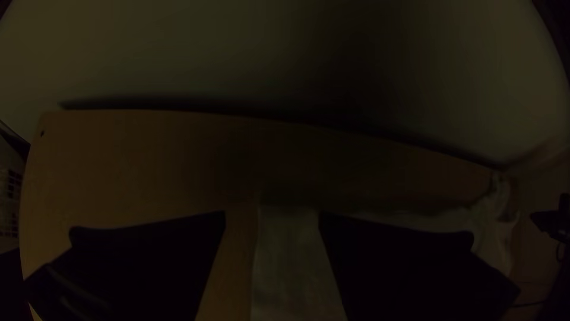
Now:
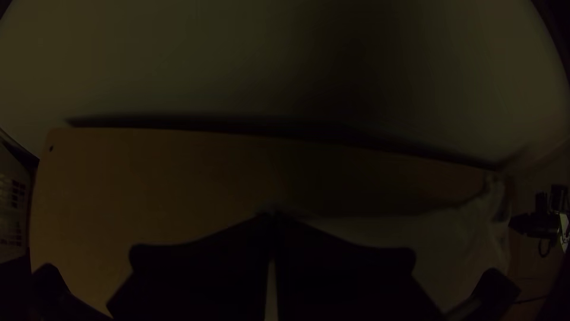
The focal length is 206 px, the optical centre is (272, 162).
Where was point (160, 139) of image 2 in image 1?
[153, 121]
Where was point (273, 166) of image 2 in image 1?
[279, 153]
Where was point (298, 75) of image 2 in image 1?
[310, 51]
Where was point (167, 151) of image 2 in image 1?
[161, 134]
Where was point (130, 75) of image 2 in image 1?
[124, 50]
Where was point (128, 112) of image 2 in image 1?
[121, 93]
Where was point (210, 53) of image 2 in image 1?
[212, 24]
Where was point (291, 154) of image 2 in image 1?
[300, 139]
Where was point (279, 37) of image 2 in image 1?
[292, 7]
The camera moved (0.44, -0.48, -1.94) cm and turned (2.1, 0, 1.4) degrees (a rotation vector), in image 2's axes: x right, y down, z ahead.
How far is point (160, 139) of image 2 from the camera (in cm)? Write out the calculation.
In image 1: (153, 121)
Lens distortion: too large to triangulate
Depth ~ 16.0 cm
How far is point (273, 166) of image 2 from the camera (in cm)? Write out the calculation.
In image 1: (279, 153)
Lens distortion: small
With the camera's turn undone = (279, 153) rotated by (-2.1, 0, -1.4) degrees = (279, 160)
Shift in x = 279 - 273 = 6 px, too small to triangulate
Depth ~ 17.0 cm
